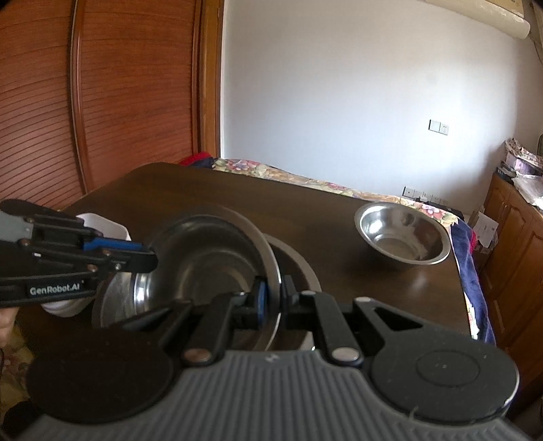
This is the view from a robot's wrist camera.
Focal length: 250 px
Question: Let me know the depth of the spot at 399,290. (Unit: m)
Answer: 0.242

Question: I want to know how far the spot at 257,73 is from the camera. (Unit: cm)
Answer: 184.8

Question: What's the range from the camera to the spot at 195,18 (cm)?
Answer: 88.2

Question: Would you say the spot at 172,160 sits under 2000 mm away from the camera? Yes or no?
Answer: Yes

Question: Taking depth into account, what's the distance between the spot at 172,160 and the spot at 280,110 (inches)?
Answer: 45.4

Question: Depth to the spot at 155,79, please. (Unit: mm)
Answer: 864

